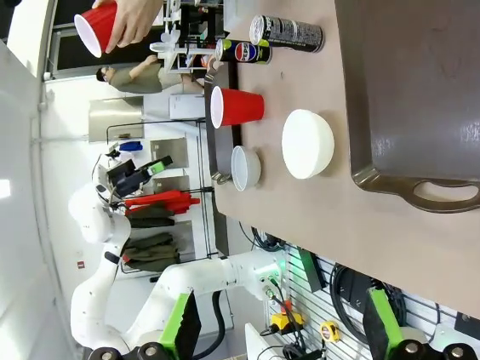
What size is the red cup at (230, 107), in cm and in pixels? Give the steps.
Real size ≈ 12.5 cm
Opposite edges: (210, 107), (264, 107)
Size in pixels = 264 − 210 = 54 px
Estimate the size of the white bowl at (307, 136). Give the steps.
Real size ≈ 10.4 cm
Opposite edges: (308, 111), (308, 178)
Size in pixels = 178 − 111 = 67 px
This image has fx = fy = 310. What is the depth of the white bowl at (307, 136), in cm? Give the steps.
Depth = focal length × real size / size in pixels = 310 × 10.4 / 67 = 48.1 cm
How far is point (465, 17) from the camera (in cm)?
23.1
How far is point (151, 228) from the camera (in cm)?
431.9
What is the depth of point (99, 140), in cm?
351.2
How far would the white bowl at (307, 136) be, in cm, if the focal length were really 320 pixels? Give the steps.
Depth = focal length × real size / size in pixels = 320 × 10.4 / 67 = 49.7 cm
